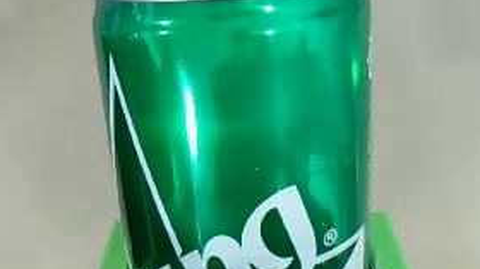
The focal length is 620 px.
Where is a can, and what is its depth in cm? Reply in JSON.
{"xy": [234, 55], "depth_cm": 9.4}
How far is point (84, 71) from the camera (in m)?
0.314
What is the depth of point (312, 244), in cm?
10.6
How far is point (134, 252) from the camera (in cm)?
11.3
